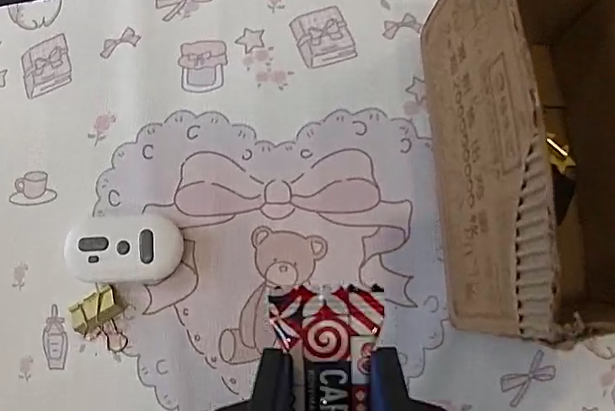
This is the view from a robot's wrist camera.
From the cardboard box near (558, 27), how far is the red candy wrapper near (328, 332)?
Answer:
29.0 centimetres or so.
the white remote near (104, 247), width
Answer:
Probably around 3.8 centimetres.
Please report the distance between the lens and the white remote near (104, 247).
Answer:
Depth: 27.9 centimetres.
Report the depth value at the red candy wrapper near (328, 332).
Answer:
It's roughly 12.5 centimetres from the lens.
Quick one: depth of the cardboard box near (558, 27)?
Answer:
30.9 centimetres, roughly.
